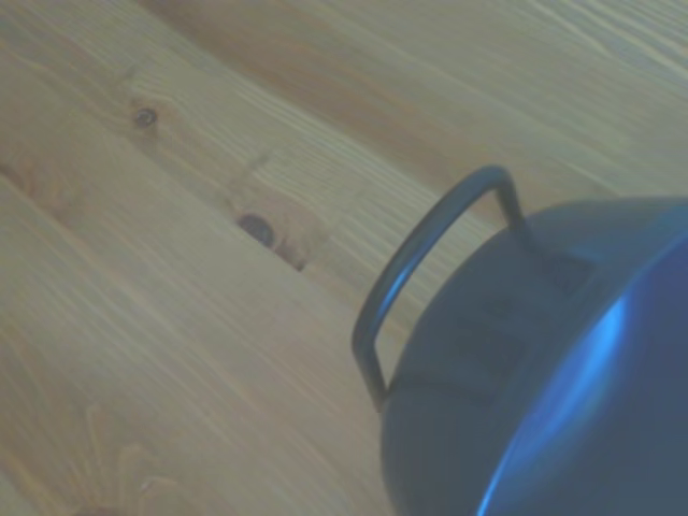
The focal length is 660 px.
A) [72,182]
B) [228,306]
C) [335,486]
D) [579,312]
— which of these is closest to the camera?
[579,312]

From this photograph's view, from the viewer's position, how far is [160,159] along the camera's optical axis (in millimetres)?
292

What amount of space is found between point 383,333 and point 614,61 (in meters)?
0.138

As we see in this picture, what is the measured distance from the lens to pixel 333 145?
275 mm

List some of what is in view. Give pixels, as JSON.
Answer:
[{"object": "glossy dark blue bowl", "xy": [558, 377]}]

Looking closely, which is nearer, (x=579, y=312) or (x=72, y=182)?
(x=579, y=312)

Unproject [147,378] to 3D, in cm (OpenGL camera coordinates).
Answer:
(-7.8, -4.7, -26.7)

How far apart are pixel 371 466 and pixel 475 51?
0.169 meters

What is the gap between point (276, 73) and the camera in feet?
0.953

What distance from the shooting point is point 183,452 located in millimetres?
256

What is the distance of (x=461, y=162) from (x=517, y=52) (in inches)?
2.02

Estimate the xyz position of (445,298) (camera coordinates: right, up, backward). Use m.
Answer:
(0.024, -0.008, -0.152)

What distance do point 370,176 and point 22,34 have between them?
19.6cm

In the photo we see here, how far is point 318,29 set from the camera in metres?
0.291

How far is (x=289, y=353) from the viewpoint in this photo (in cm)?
25.7

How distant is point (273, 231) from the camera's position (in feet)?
0.891

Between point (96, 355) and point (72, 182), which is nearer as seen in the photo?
point (96, 355)

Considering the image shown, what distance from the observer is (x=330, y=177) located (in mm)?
272
